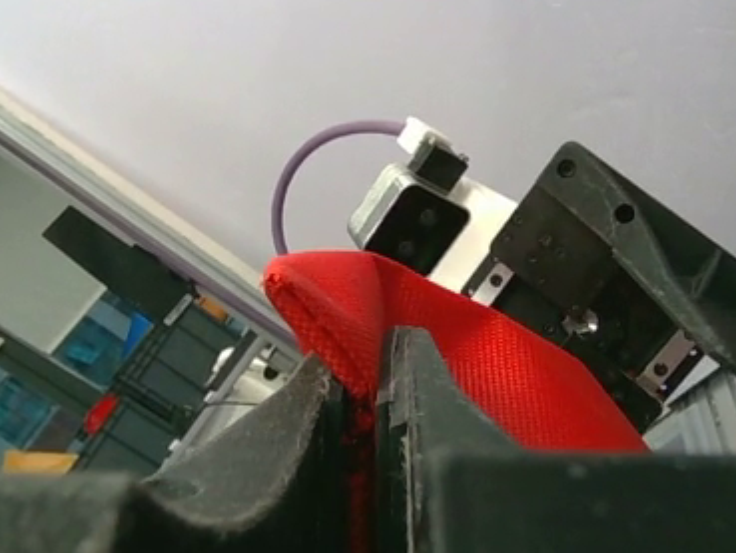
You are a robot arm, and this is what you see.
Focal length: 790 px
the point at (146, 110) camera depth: 84 cm
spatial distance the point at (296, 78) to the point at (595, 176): 53 cm
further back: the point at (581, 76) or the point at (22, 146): the point at (22, 146)
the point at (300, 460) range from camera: 8 cm
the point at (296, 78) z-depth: 79 cm
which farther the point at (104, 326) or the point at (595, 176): the point at (104, 326)
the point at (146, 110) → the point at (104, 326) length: 325 cm
